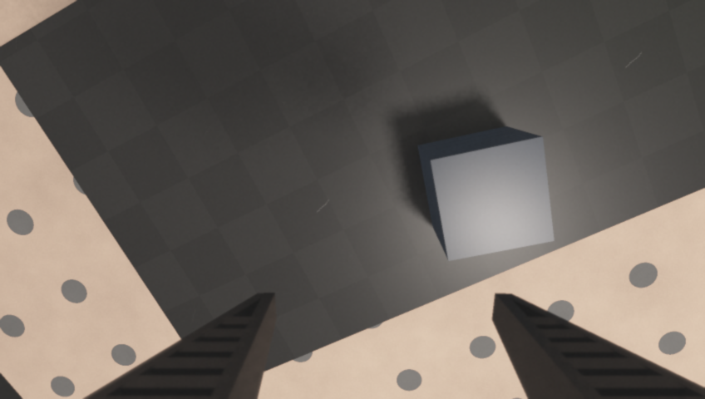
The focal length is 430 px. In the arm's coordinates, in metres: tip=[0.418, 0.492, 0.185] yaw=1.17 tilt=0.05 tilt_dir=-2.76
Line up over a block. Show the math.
Block: at (487, 191)
Spot straight below the gripper: (374, 188)
Gap right in the image: about 0.052 m
Gap up in the image: about 0.011 m
Image right, in the arm's axes = (cos(yaw), sin(yaw)) = (cos(1.17), sin(1.17)) = (0.390, 0.921)
Image up, in the arm's axes = (-sin(yaw), cos(yaw)) = (-0.921, 0.390)
Move = gap right * image right + gap up * image up = 0.052 * (0.390, 0.921) + 0.011 * (-0.921, 0.390) = (0.010, 0.052) m
Goal = tip + move = (0.418, 0.492) + (0.010, 0.052) = (0.428, 0.544) m
Length of the move = sqrt(0.010^2 + 0.052^2) = 0.053 m
Lined up to begin with (within 0.02 m)? 0.053 >= 0.02, so no
